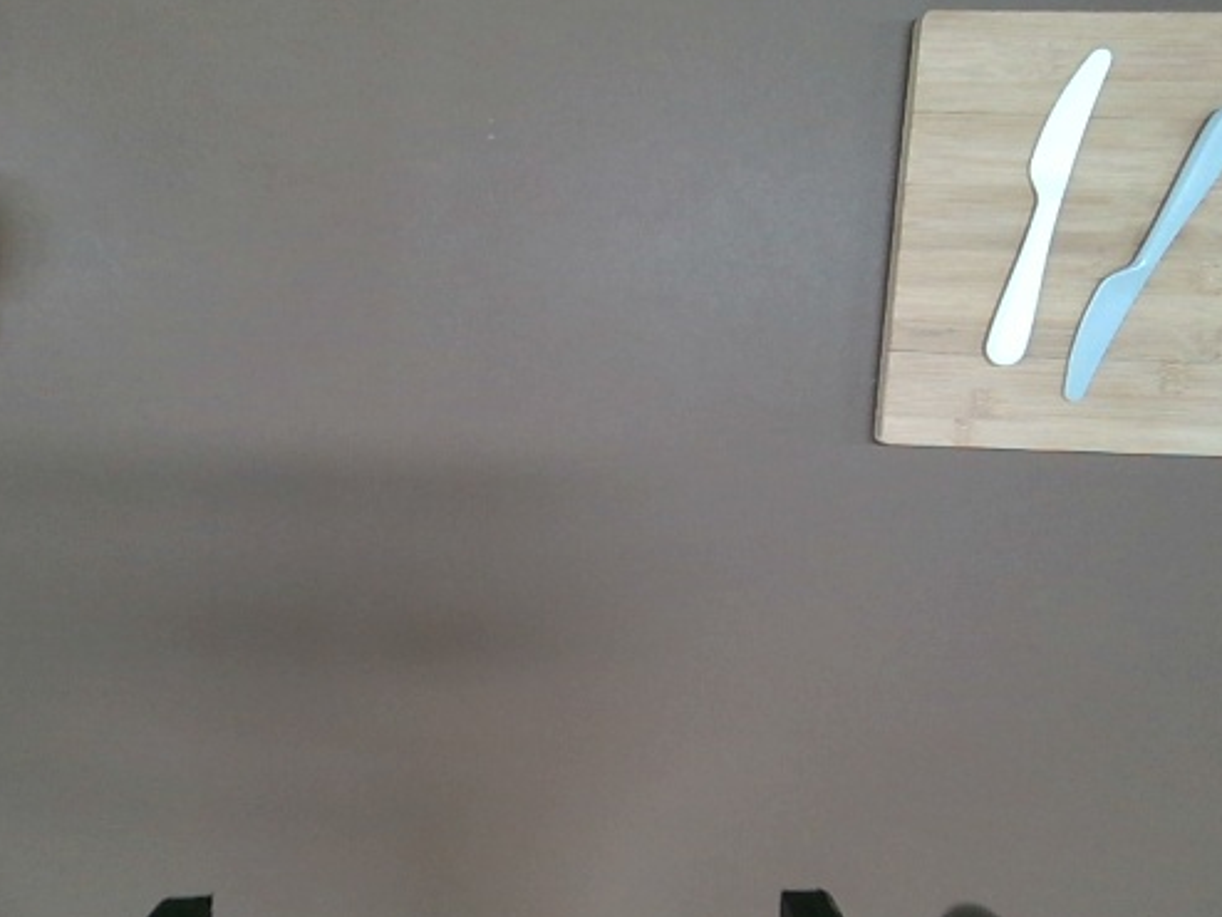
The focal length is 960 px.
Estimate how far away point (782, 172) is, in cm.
55.7
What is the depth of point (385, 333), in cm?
59.0
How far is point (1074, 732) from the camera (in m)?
0.62
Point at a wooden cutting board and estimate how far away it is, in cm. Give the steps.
Pixel: (1213, 370)
Opposite edges: (1112, 449), (1119, 15)
Apparent size = sqrt((1119 - 1112)**2 + (449 - 15)**2) = 434 px
Real size ~ 24.0 cm
Distance = focal length * real size / apparent size = 960 * 24.0 / 434 = 53.1 cm
